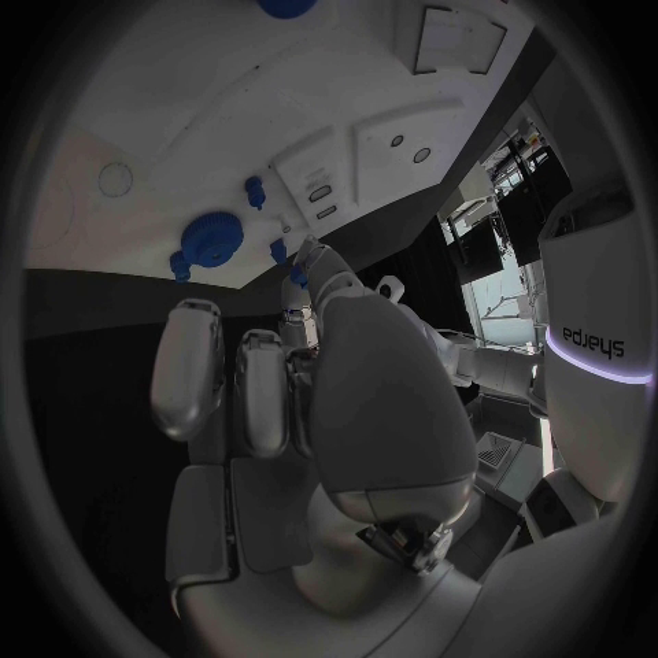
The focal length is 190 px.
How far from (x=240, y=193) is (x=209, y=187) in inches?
1.12

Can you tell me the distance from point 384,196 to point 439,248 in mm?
1369

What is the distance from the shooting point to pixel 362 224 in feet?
0.972

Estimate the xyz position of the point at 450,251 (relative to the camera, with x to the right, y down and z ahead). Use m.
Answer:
(1.087, -0.535, 1.314)

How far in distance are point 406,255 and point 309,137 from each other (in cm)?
143.5

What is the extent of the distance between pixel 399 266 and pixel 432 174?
125.9 cm

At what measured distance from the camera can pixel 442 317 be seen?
50.14 inches

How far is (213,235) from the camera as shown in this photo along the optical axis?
13.1 cm

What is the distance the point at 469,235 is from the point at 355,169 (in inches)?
62.12

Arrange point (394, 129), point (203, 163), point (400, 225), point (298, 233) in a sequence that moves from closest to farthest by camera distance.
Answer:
point (203, 163), point (394, 129), point (298, 233), point (400, 225)

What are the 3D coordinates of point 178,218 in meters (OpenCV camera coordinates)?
(-0.115, -0.070, 0.108)

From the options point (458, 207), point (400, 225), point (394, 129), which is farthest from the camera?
point (458, 207)

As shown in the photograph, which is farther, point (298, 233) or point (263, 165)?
point (298, 233)

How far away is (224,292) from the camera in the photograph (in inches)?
11.58

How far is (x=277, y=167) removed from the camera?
0.113 metres

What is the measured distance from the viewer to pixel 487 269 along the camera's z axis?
101.9 cm

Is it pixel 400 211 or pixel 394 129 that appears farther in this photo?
pixel 400 211

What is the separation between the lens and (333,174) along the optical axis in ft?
0.472

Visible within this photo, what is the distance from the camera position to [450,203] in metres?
1.081

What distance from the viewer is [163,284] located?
0.169 m

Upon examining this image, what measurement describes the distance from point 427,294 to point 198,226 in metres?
1.500

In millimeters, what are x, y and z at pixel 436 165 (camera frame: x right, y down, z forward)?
(144, -169, 174)

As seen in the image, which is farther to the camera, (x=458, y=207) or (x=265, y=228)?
(x=458, y=207)
